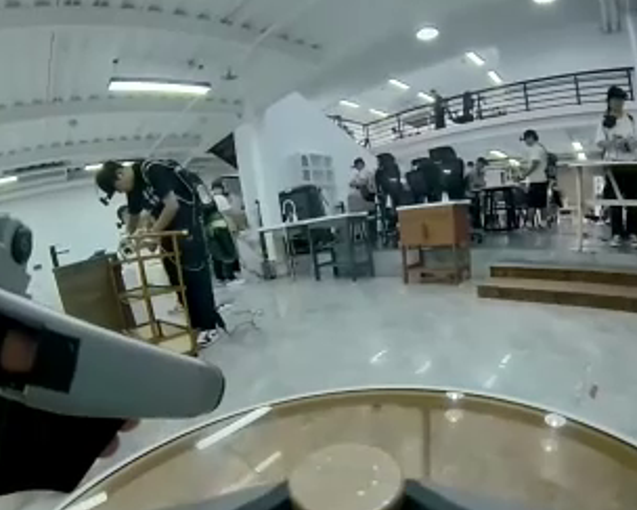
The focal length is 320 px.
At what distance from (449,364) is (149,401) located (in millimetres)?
1396

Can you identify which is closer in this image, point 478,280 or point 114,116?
point 478,280

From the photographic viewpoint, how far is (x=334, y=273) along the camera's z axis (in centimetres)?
411.6

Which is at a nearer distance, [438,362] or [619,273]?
[438,362]

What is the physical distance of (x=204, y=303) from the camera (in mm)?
2042

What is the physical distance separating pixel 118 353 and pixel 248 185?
16.663ft

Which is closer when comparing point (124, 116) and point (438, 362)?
point (438, 362)

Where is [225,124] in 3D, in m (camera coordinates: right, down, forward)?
(-1.578, -2.217, 5.309)

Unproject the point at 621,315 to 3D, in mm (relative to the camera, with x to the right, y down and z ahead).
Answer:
(1802, 280, 1378)

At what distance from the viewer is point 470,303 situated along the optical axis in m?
2.084

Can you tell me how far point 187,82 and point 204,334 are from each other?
292.9 centimetres

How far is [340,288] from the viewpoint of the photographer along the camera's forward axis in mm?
3272

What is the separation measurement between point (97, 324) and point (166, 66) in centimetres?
301.8

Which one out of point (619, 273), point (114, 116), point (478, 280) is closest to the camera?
point (619, 273)

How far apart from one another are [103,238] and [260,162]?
9.517 feet

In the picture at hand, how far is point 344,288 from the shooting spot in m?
3.234

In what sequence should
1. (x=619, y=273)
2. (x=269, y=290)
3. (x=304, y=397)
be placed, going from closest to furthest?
(x=304, y=397) → (x=619, y=273) → (x=269, y=290)

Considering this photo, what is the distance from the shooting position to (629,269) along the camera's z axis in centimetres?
168.6

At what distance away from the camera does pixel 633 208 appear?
7.327 feet

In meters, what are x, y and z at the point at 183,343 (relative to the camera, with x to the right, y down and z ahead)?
(-0.847, 0.518, 1.850)

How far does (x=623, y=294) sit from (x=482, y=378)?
1.360 metres

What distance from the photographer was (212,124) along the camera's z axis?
5.230 metres

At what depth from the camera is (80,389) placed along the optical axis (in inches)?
3.42
